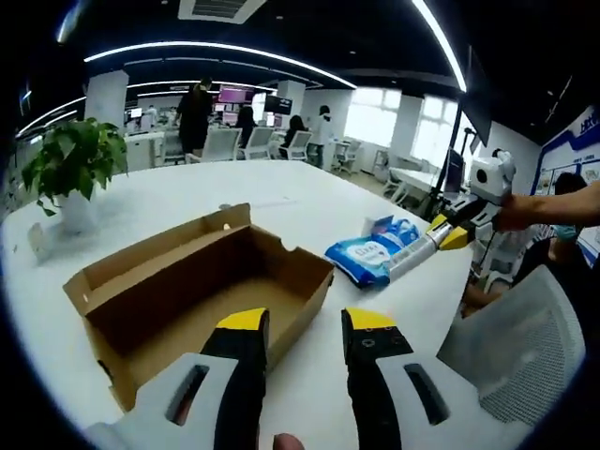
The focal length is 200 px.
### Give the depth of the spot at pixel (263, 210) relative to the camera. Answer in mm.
558 millimetres

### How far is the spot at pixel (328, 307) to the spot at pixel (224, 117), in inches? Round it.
140 inches

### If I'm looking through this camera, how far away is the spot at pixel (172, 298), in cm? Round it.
21 centimetres

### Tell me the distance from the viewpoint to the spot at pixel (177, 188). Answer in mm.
594 millimetres

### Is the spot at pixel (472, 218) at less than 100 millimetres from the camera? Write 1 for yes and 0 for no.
0

